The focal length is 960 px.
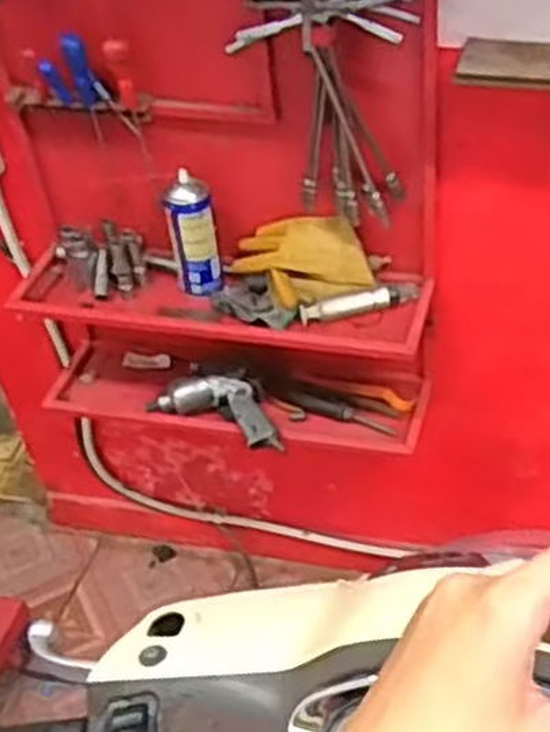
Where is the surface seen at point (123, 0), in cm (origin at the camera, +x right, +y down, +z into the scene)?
(-17.2, -42.6, 121.1)

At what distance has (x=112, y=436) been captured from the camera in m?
1.813

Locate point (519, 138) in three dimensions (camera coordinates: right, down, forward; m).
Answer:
(0.309, -0.286, 1.215)

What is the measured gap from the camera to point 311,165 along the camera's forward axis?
1269 mm

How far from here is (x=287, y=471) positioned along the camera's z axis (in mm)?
1748

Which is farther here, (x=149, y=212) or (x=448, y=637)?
(x=149, y=212)

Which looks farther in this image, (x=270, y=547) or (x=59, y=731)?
(x=270, y=547)

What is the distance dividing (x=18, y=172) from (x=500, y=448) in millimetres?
838

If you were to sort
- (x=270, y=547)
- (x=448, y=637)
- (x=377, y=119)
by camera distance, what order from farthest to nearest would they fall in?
(x=270, y=547) → (x=377, y=119) → (x=448, y=637)

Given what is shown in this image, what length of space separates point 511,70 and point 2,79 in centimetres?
67.2

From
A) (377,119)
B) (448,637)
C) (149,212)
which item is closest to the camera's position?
(448,637)

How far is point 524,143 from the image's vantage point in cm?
121.9

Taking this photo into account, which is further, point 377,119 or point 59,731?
point 377,119

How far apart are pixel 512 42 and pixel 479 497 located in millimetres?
790

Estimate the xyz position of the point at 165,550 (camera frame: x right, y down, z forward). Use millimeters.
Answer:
(-217, 374, 1960)

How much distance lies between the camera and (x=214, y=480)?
71.14 inches

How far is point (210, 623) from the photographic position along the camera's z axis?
50.0cm

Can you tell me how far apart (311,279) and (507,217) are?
11.06 inches

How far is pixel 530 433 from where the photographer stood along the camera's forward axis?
151.7 centimetres

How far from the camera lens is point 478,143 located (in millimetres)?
1225

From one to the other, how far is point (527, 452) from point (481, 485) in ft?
0.341

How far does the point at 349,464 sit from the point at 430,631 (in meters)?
1.342

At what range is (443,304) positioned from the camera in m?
1.419
